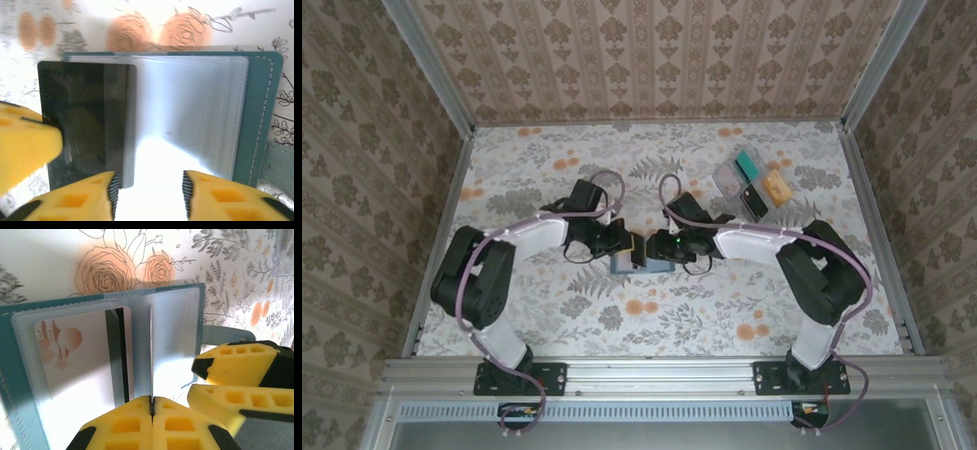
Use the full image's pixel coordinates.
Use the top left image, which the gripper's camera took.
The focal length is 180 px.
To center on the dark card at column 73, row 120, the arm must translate left.
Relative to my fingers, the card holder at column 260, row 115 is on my right.
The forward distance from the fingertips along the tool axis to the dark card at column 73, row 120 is 2 centimetres.
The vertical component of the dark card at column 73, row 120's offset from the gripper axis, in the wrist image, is 2 centimetres up.
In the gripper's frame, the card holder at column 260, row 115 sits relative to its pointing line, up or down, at 4 centimetres up.
